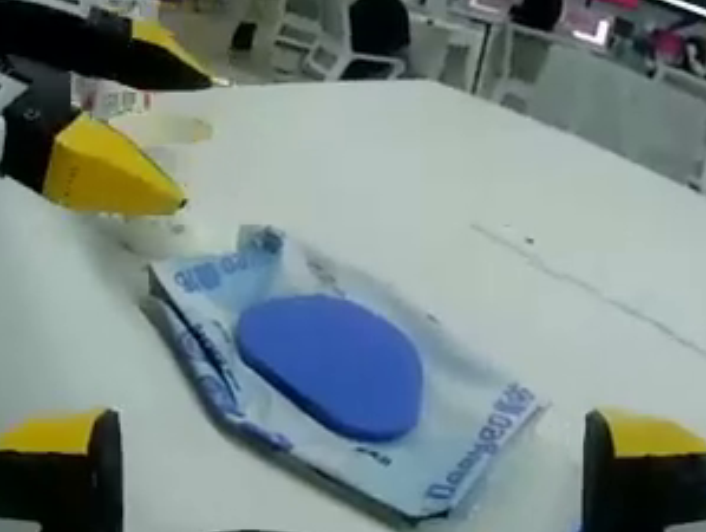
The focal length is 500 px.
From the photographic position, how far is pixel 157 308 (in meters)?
0.286

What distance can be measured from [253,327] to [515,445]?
156 millimetres

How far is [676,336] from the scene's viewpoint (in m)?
0.363

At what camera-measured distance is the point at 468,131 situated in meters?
0.782

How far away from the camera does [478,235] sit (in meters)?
0.458

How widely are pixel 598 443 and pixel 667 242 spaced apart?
56.2 cm

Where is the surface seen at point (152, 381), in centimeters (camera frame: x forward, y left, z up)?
(23.9, 10.1, -6.2)

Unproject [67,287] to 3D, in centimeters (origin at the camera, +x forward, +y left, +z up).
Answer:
(27.8, 17.8, -1.9)

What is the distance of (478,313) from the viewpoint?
350 mm

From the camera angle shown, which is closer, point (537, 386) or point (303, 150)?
point (537, 386)

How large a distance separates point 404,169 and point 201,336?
1.227ft

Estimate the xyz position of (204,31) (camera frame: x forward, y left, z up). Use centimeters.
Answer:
(429.6, 144.3, 221.9)

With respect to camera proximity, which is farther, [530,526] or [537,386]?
[537,386]

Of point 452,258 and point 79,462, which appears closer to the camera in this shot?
point 79,462

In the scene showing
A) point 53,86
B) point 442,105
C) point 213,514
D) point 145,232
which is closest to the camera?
point 53,86

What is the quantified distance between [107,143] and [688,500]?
0.181 m

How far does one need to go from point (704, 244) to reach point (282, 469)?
0.628m

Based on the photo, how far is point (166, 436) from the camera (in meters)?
0.214

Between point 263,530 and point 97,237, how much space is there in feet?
0.801

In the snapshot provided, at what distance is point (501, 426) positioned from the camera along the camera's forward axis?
0.228 metres

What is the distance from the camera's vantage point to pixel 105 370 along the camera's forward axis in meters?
0.235

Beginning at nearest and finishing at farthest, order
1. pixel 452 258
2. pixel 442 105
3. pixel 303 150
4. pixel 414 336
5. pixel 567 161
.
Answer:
pixel 414 336 → pixel 452 258 → pixel 303 150 → pixel 567 161 → pixel 442 105

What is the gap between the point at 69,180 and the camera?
0.140m
